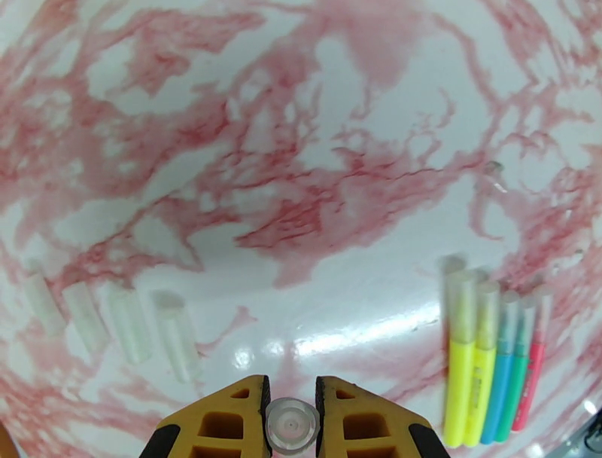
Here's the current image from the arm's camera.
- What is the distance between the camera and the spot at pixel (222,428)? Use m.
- Looks like 0.071 m.
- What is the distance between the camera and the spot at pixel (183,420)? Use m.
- Looks like 0.062 m.
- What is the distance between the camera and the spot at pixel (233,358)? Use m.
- Looks like 0.148 m.
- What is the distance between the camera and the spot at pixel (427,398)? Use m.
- Looks like 0.161 m.
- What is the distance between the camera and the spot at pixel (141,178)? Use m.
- Looks like 0.128 m.
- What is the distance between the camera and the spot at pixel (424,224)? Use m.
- Looks like 0.137 m.
